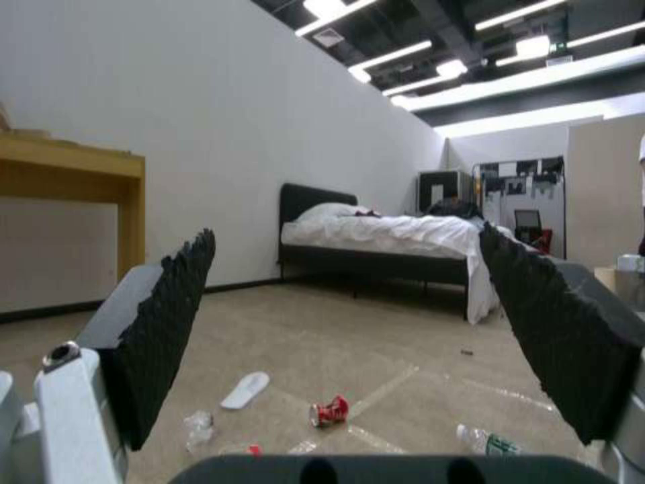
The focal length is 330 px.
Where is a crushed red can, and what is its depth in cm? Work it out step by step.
Position in the image: (329, 411)
Edges: (309, 416), (349, 407)
Size in pixels = √((349 - 309)² + (416 - 407)²) = 41 px
Real size ≈ 13.1 cm
Distance from the camera = focal length · real size / size in pixels = 330 · 13.1 / 41 = 105.4 cm
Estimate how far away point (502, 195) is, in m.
5.303
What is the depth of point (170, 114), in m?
2.566
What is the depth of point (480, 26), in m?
6.444
